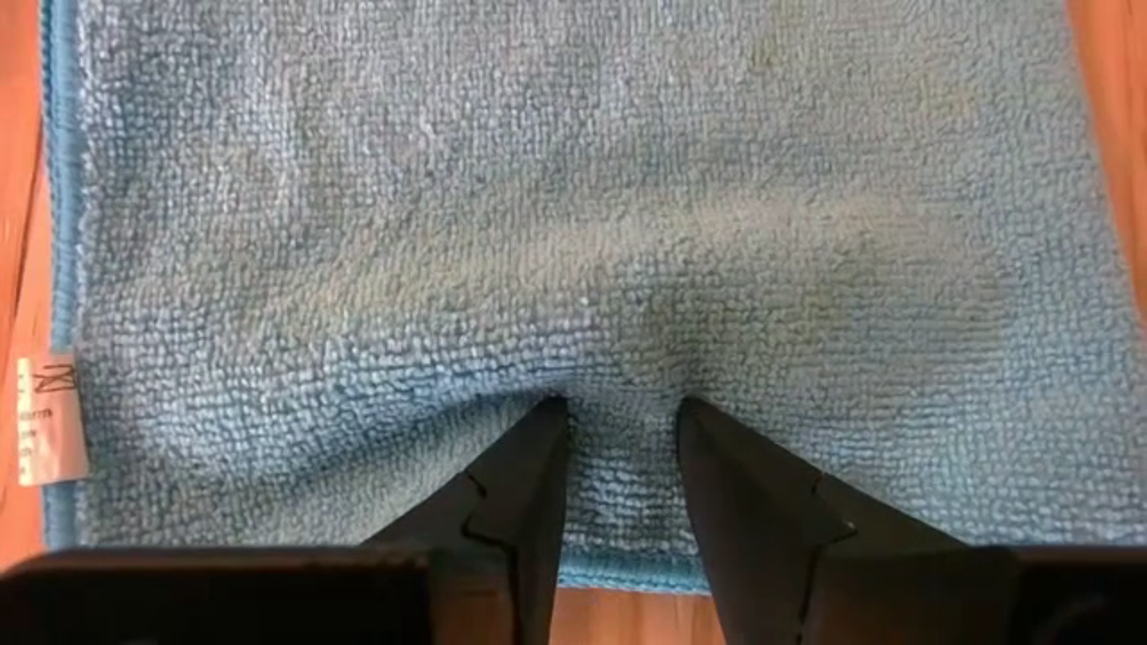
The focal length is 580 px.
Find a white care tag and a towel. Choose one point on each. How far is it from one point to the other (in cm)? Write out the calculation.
White care tag: pixel (49, 427), depth ~ 10.0 cm
Towel: pixel (427, 212), depth ~ 11.3 cm
Offset across the image ~ 7.4 cm
Depth offset = 11.3 - 10.0 = 1.3 cm
Straight-line distance = sqrt(offset across the image**2 + depth offset**2) = sqrt(7.4**2 + 1.3**2) = 7.5 cm
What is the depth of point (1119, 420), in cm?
11.1
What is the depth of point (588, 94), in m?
0.117
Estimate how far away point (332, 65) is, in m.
0.114
